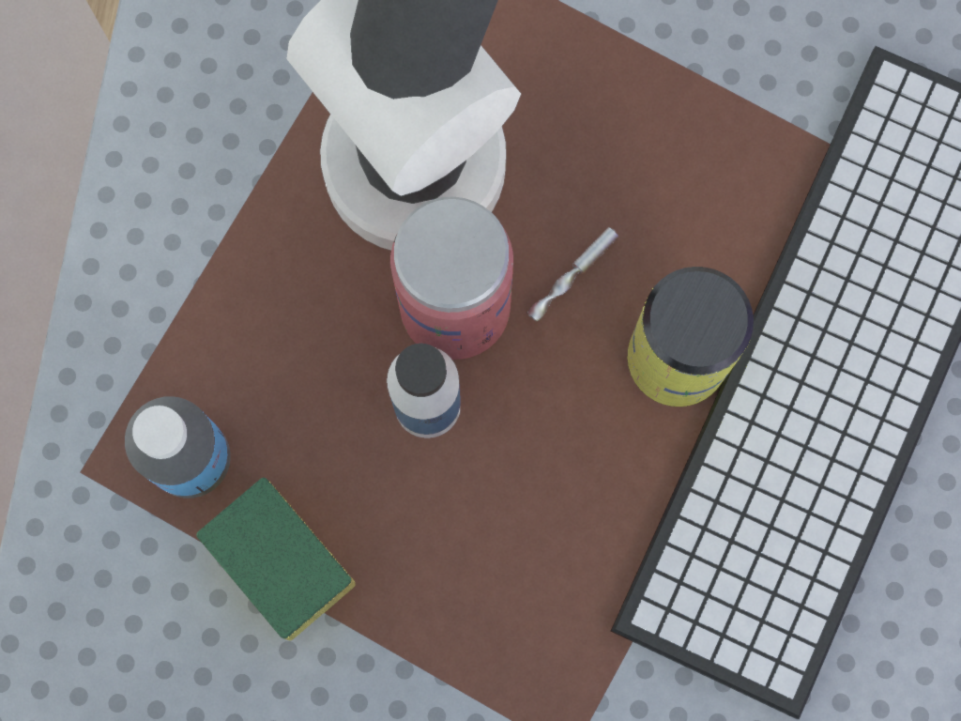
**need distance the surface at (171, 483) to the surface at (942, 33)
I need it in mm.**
604

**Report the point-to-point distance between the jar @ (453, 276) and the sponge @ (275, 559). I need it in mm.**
221

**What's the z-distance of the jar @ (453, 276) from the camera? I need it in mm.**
1025

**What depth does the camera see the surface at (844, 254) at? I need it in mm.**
1161

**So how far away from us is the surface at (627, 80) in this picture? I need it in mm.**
1203

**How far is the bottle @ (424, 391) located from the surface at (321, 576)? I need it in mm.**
152

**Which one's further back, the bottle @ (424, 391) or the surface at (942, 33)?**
surface at (942, 33)

